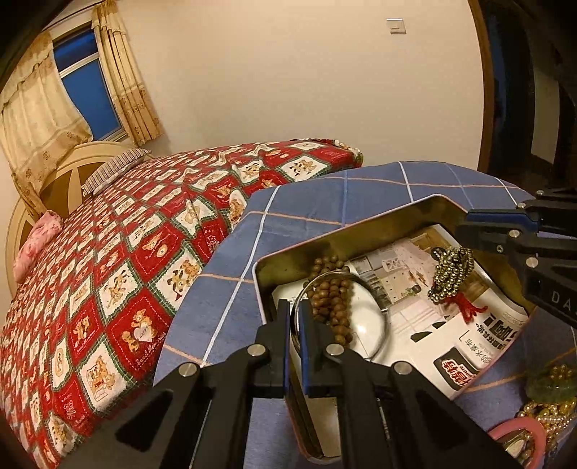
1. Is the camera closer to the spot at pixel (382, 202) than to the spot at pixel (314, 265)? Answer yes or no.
no
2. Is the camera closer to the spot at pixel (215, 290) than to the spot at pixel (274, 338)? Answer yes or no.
no
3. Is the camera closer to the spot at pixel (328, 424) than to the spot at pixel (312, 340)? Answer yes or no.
no
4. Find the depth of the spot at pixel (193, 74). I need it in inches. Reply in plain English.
The range from the camera to the spot at pixel (193, 74) is 56.6 inches.
